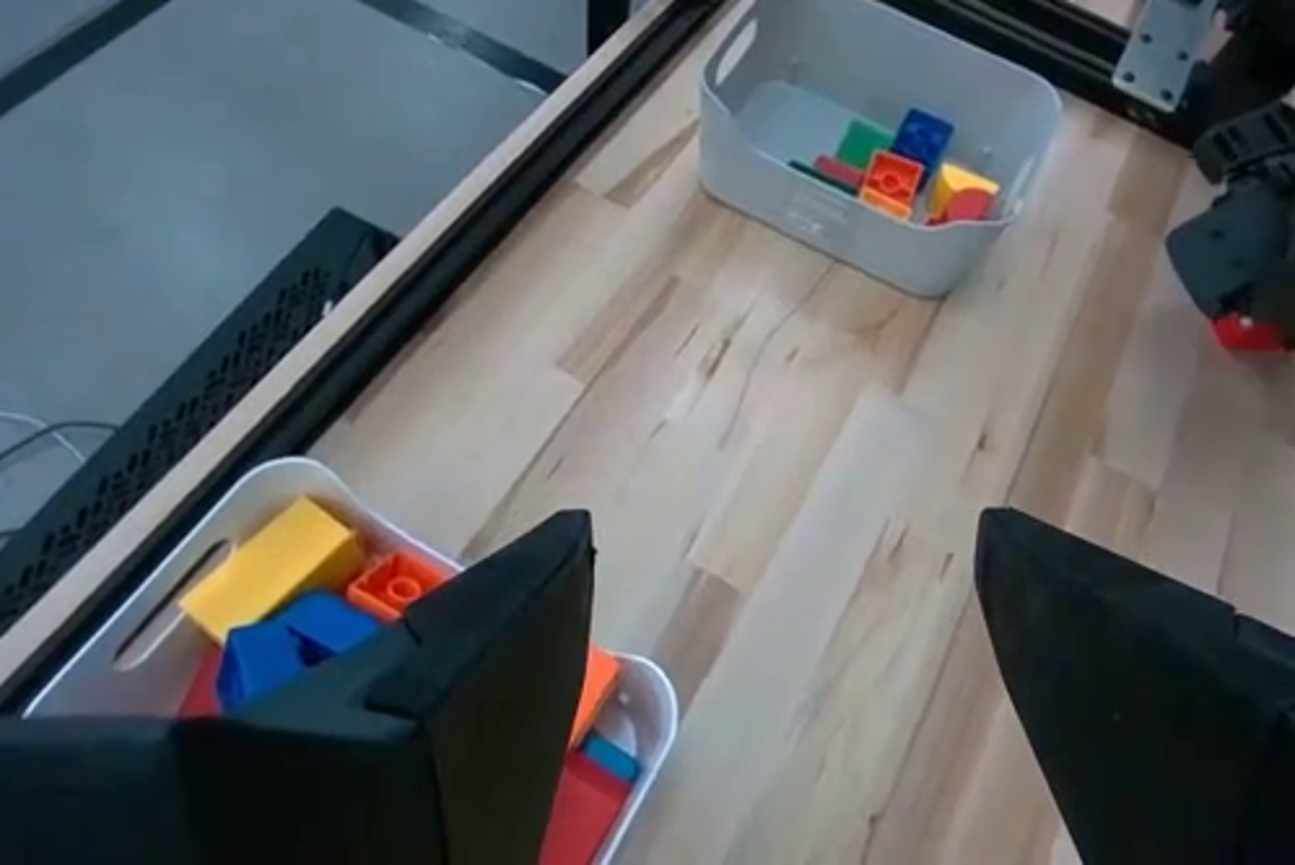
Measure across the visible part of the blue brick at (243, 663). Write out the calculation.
Real size ≈ 3.2 cm
Opposite edges: (215, 678), (293, 637)
Size in pixels = √((293 - 215)² + (678 - 637)²) = 88 px
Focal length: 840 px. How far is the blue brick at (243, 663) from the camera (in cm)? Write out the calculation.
Depth = focal length × real size / size in pixels = 840 × 3.2 / 88 = 30.5 cm
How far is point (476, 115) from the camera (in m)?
1.70
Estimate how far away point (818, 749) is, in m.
0.39
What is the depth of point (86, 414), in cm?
129.2
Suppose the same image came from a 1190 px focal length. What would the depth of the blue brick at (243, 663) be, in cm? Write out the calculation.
Depth = focal length × real size / size in pixels = 1190 × 3.2 / 88 = 43.3 cm
